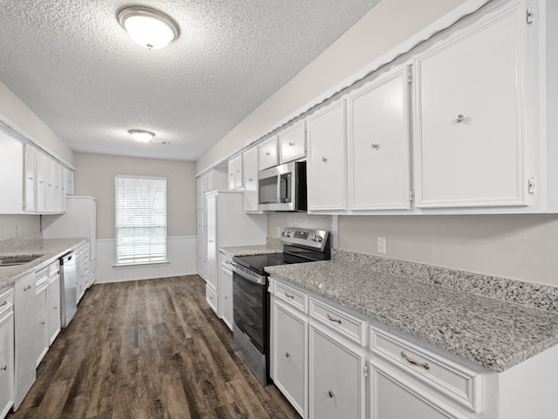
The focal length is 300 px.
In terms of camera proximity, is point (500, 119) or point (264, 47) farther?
point (264, 47)

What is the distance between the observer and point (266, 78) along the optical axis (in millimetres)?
2875

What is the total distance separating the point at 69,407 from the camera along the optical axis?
2152 millimetres

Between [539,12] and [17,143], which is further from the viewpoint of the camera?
[17,143]

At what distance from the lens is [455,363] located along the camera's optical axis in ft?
3.24

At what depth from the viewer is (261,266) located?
2.53 m

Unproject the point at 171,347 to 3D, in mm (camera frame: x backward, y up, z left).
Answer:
(-3078, -1415, 1100)

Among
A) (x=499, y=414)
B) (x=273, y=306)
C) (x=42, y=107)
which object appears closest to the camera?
(x=499, y=414)

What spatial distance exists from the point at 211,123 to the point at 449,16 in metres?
3.37

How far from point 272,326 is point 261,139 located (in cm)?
209

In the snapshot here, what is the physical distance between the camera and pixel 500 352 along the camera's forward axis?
0.89 m

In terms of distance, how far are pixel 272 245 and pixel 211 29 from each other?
247 cm

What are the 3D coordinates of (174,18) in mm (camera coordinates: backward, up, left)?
(-1963, 1248, 683)

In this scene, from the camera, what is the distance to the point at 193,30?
2.11 m

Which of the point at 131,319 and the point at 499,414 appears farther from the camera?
the point at 131,319

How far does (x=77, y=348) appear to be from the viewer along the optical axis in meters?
3.08

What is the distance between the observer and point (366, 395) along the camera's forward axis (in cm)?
138

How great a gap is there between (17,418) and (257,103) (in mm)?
3381

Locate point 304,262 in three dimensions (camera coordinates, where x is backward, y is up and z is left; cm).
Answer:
(-260, -46, -23)

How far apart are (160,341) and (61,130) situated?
3480 mm

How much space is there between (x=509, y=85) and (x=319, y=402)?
5.96 feet

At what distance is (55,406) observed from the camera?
217 cm

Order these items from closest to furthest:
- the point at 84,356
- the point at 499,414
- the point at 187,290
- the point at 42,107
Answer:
1. the point at 499,414
2. the point at 84,356
3. the point at 42,107
4. the point at 187,290
